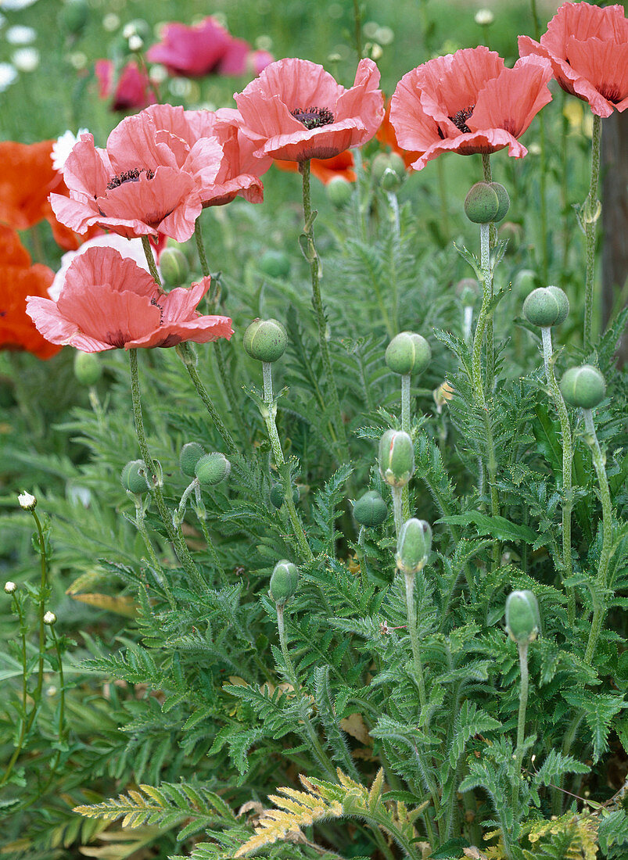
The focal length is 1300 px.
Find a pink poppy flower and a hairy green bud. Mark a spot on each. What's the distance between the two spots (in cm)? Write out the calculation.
Pink poppy flower: at (121, 308), depth ≈ 71.5 cm
Hairy green bud: at (522, 617), depth ≈ 66.7 cm
Offset in the image plane ≈ 26.8 cm
Depth offset = 71.5 - 66.7 = 4.8 cm
Straight-line distance = sqrt(offset in the image plane^2 + depth offset^2) = sqrt(26.8^2 + 4.8^2) = 27.2 cm
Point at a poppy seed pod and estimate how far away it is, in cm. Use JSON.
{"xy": [396, 457], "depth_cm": 70.1}
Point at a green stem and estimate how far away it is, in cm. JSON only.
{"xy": [318, 308], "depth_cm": 83.8}
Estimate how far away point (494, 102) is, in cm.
72.9
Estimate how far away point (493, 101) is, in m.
0.728
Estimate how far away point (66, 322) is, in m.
0.733
